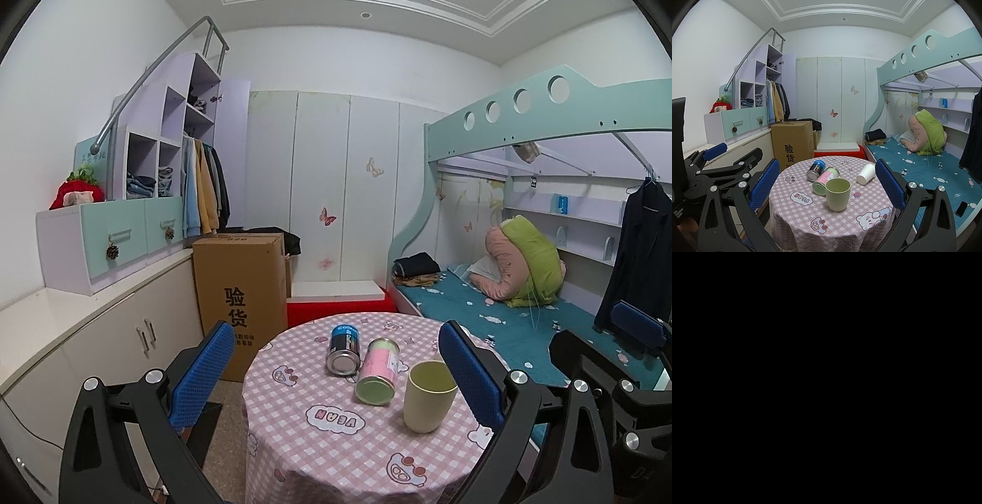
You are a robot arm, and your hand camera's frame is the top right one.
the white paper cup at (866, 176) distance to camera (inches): 18.0
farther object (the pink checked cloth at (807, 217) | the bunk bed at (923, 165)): bunk bed
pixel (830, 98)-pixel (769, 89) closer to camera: pixel (769, 89)
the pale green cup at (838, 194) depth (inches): 11.8
